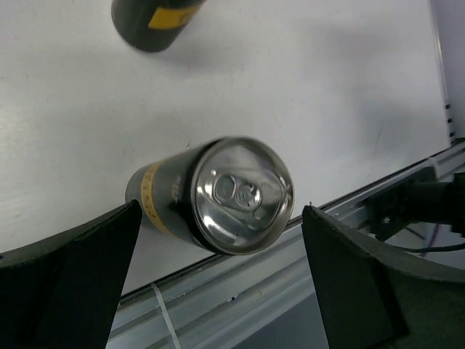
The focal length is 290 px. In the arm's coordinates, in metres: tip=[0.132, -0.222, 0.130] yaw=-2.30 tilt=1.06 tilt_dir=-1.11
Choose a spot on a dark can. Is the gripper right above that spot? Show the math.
Dark can: at (220, 195)
Going straight down, the gripper lands at: (220, 210)
Error right in the picture ≈ -0.012 m
Error up in the picture ≈ 0.007 m
Picture right, in the arm's axes = (cos(yaw), sin(yaw)) = (cos(-2.30), sin(-2.30)) = (-0.666, -0.746)
Picture up, in the arm's axes = (-sin(yaw), cos(yaw)) = (0.746, -0.666)
Move = error right × picture right + error up × picture up = -0.012 × (-0.666, -0.746) + 0.007 × (0.746, -0.666) = (0.013, 0.004) m
Goal = tip + move = (0.132, -0.222) + (0.013, 0.004) = (0.145, -0.218) m
Length of the move = √(0.013² + 0.004²) = 0.014 m
Lined up (within 0.02 m)? 0.014 < 0.02, so yes
